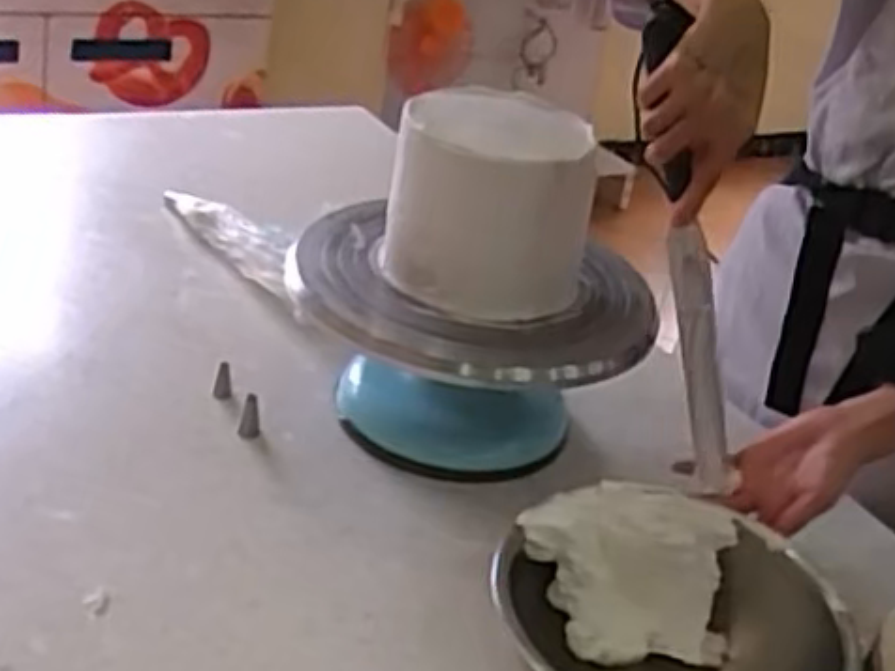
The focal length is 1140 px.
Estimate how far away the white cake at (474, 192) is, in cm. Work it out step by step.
Edge pixels: (487, 90), (487, 324)
True span ≈ 18.1 cm
Apparent span = 324 - 90 = 234 px
Distance from the camera = focal length * true span / apparent span = 1140 * 18.1 / 234 = 88.2 cm
